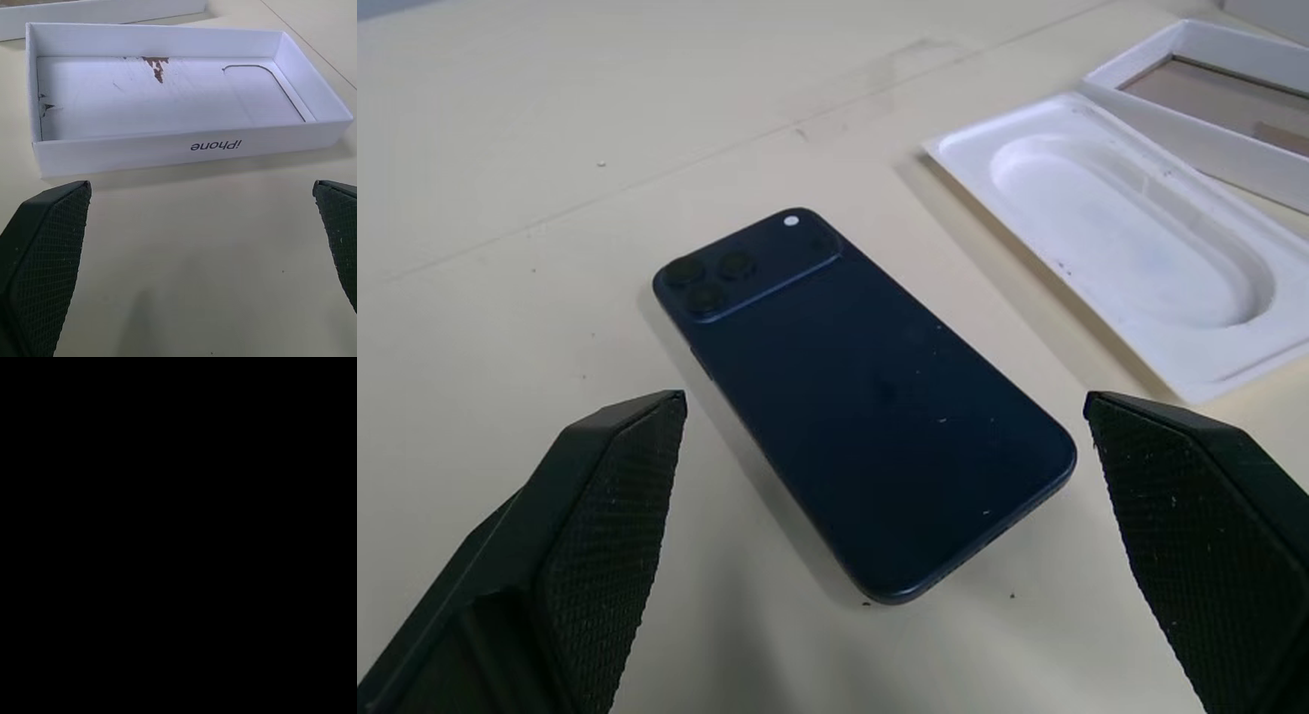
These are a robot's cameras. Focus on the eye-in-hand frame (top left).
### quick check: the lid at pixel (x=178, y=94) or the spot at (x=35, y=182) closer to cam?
The spot at (x=35, y=182).

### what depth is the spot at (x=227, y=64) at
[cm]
26.8 cm.

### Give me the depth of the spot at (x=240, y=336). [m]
0.133 m.

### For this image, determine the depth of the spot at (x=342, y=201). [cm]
8.7 cm.

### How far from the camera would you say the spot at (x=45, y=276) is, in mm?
67 mm.

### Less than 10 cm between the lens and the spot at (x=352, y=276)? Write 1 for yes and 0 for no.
1

